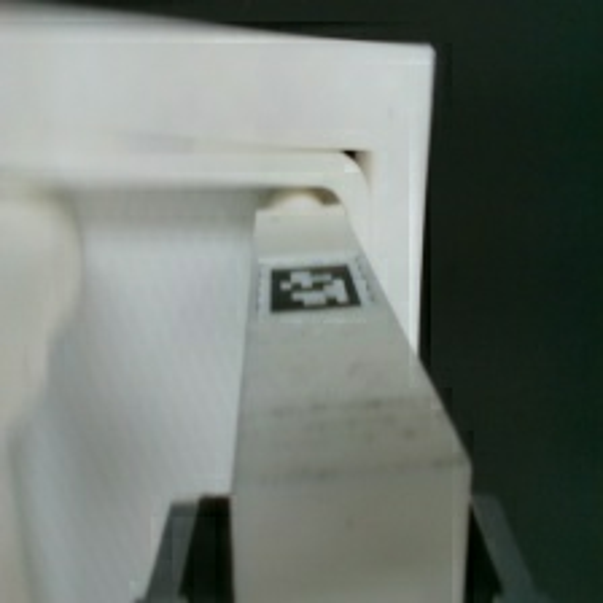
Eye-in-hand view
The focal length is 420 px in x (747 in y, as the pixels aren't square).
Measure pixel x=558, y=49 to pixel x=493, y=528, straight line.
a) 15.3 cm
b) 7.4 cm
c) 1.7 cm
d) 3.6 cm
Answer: a
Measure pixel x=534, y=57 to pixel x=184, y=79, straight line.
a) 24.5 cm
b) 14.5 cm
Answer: b
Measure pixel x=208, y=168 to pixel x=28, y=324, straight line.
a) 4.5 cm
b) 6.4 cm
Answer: b
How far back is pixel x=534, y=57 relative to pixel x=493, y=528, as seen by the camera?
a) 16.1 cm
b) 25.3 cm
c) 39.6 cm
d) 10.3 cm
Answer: d
